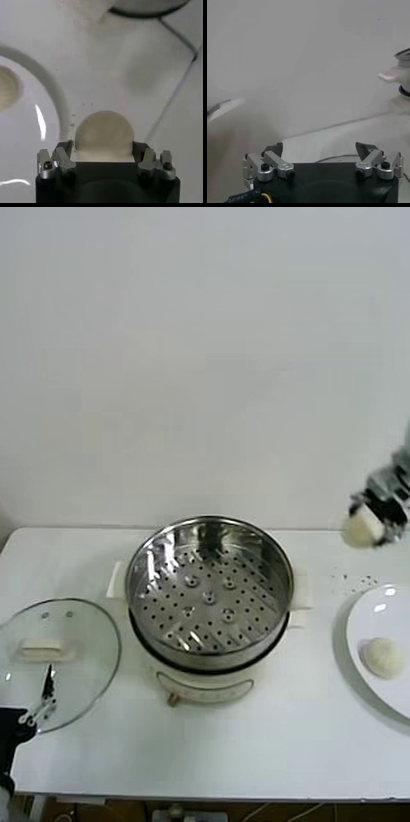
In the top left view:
Find the distance between the surface at (139, 88) and the camera. Use metres. Leave out the unit.
Answer:
0.507
Find the distance between the plate @ (52, 104) and the camera. Use metres. Leave out the unit.
Answer:
0.434
Find the distance between the surface at (125, 31) and the camera. Use metres. Leave out the unit.
Answer:
0.465
Find the distance between the surface at (59, 72) and the camera. Use metres. Leave out the unit.
Answer:
0.428
Find the distance between the surface at (201, 18) and the camera. Use metres. Leave out the unit.
Answer:
0.535
Find the distance between the surface at (58, 14) and the camera. Use metres. Leave out the unit.
Answer:
0.404
Give me the direct distance from the surface at (22, 158) to the plate @ (52, 104). Use metres. Leave out the unit.
Answer:
0.150
How much distance separates the camera from the surface at (94, 52) in metres? Leave out the unit.
Answer:
0.447
